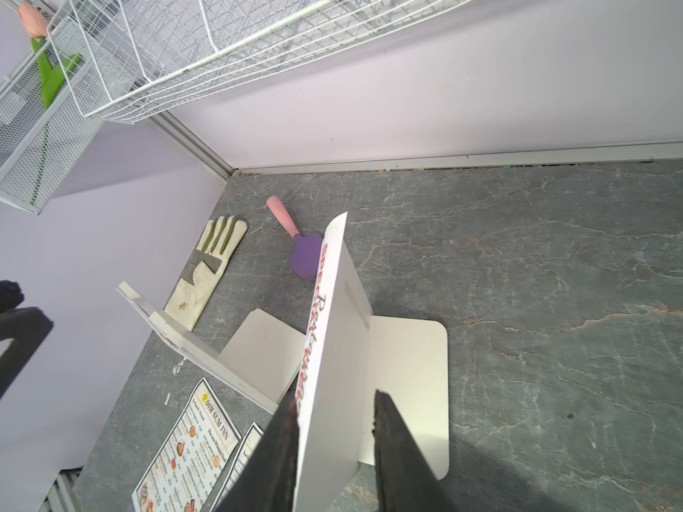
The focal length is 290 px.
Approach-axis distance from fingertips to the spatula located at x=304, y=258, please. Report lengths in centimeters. ~37.3 centimeters.
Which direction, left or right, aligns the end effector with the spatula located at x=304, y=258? Left.
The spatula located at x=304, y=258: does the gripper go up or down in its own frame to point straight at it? Down.
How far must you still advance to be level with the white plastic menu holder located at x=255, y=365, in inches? ~10.2 inches.
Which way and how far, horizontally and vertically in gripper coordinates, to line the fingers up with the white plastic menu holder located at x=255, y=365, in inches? 4.8 inches left and 10.3 inches down.
